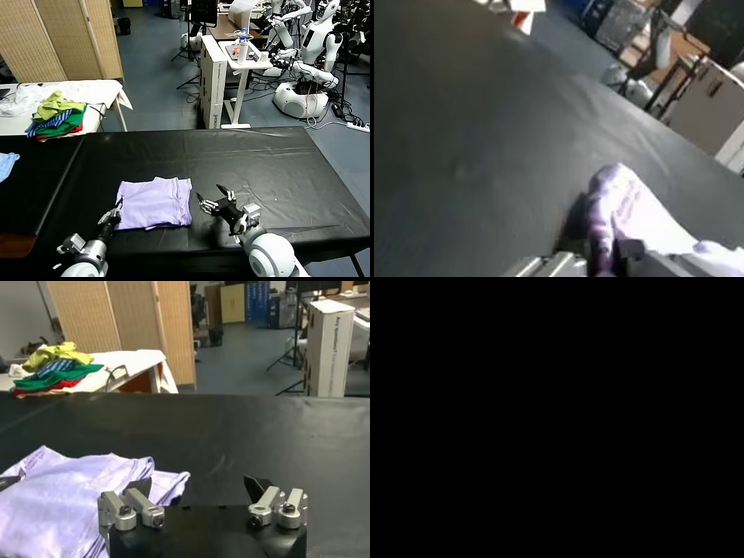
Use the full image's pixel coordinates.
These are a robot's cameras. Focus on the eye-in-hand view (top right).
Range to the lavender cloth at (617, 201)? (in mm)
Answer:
Roughly 268mm.
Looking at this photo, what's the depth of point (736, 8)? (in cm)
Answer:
The depth is 201.2cm.
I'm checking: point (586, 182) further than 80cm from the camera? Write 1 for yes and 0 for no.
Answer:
0
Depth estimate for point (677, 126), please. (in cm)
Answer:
175.1cm, roughly.
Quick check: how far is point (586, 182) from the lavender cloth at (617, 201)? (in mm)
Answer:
50mm
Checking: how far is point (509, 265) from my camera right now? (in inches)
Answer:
Roughly 7.8in from the viewpoint.
